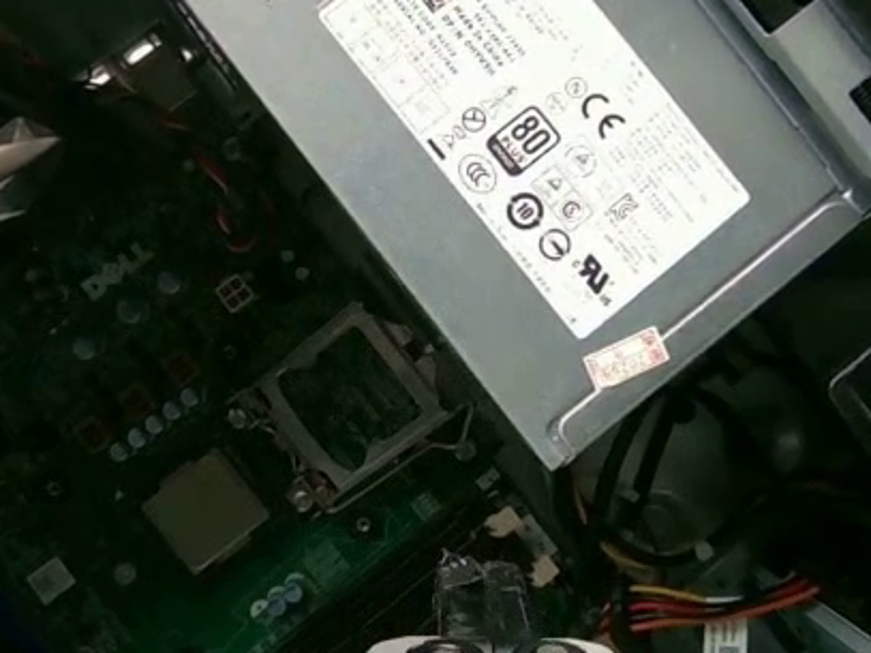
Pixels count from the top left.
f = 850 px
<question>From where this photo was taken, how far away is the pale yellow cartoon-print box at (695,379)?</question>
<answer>I don't see a pale yellow cartoon-print box.</answer>
<question>Point to the grey power-supply box.</question>
<answer>(392,101)</answer>
